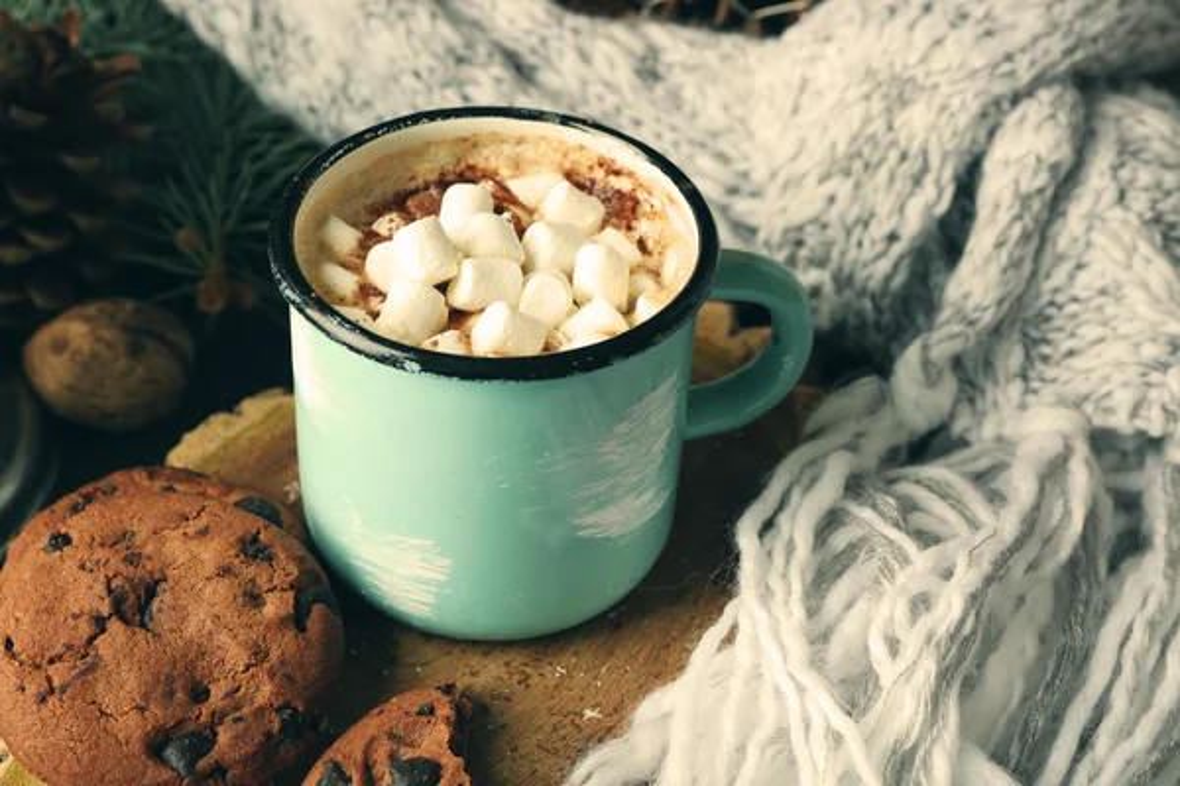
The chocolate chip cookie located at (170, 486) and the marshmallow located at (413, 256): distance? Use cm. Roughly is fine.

8 cm

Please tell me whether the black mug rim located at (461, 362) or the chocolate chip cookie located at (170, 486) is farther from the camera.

The chocolate chip cookie

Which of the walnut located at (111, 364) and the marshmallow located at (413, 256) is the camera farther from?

The walnut

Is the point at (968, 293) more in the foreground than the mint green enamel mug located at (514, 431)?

Nope

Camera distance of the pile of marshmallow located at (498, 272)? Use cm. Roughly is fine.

41 cm

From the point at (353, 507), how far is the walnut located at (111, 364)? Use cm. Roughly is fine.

11 cm

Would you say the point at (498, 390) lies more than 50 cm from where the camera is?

Nope

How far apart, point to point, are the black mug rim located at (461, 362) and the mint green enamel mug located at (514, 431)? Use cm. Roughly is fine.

2 cm

